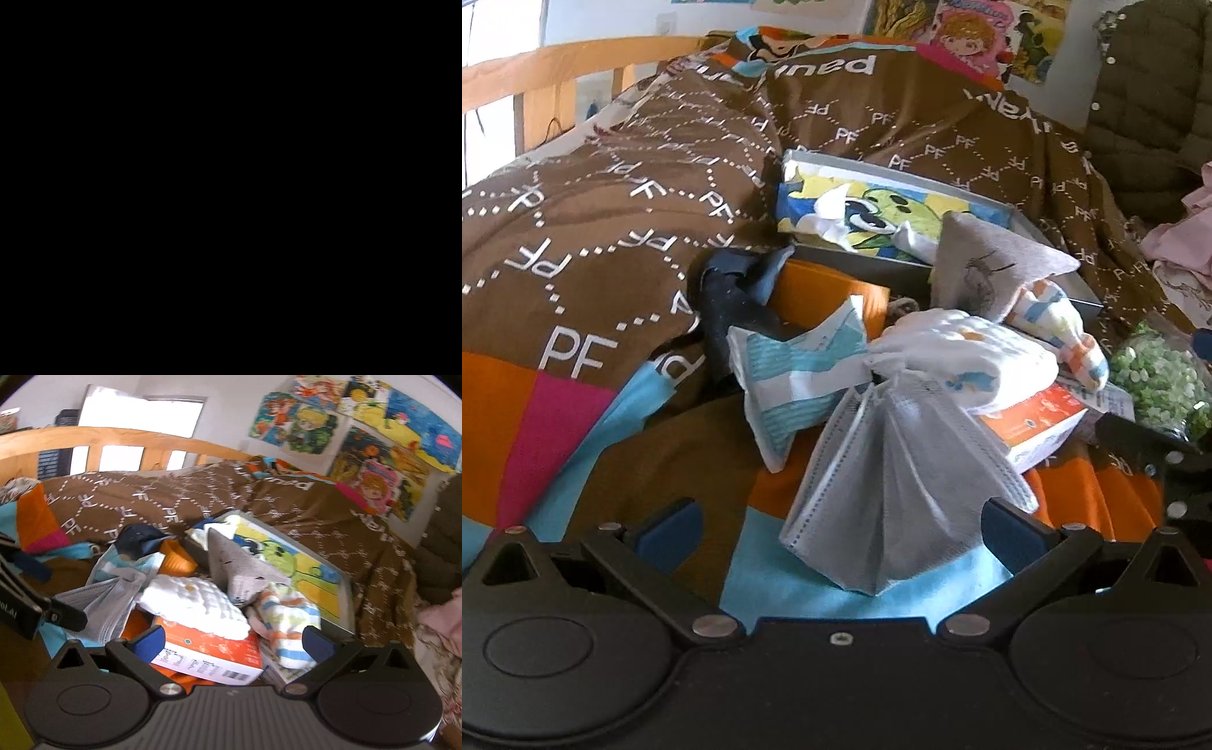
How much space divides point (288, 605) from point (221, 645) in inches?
5.07

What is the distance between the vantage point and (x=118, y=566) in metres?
0.232

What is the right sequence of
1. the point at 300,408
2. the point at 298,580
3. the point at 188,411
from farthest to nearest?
the point at 188,411
the point at 300,408
the point at 298,580

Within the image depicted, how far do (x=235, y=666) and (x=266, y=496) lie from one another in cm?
59.2

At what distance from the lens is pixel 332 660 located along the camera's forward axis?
6.8 cm

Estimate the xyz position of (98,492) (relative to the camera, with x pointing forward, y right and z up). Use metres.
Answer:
(0.301, -0.239, 0.147)

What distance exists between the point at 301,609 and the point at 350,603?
203 mm

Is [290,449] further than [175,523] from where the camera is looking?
Yes

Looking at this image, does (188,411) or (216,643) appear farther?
(188,411)

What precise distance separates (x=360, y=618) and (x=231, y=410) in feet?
4.894

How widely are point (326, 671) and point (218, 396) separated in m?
1.755

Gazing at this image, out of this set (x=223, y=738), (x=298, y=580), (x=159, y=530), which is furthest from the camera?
(x=298, y=580)

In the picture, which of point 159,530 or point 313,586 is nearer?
point 159,530

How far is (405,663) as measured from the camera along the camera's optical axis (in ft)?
0.189

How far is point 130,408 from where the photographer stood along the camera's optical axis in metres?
1.440

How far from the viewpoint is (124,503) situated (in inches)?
13.10

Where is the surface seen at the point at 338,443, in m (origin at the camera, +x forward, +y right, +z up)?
(0.916, 0.585, 0.732)

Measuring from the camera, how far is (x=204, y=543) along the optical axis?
363 mm

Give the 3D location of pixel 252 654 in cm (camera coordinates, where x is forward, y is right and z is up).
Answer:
(23.4, 2.2, -9.1)

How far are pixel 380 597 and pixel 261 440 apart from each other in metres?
1.165

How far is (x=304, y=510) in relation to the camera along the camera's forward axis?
2.086ft

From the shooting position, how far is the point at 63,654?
61 millimetres

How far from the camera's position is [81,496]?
0.934ft
